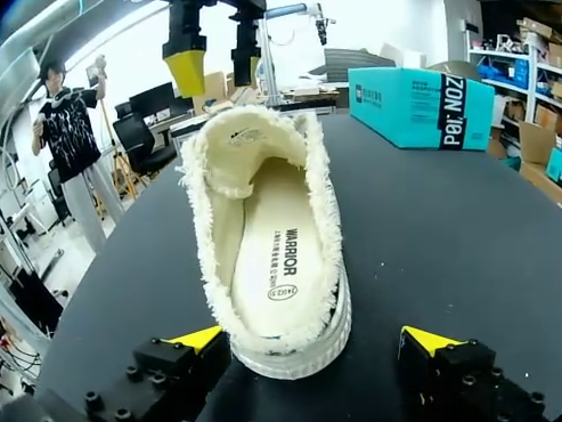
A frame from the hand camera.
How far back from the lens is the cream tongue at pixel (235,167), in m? 0.186 meters
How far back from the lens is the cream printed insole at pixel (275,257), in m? 0.164 meters
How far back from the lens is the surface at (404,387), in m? 0.087 meters
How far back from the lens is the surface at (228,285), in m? 0.135 meters
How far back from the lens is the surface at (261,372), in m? 0.104 meters
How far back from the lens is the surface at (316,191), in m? 0.129 meters
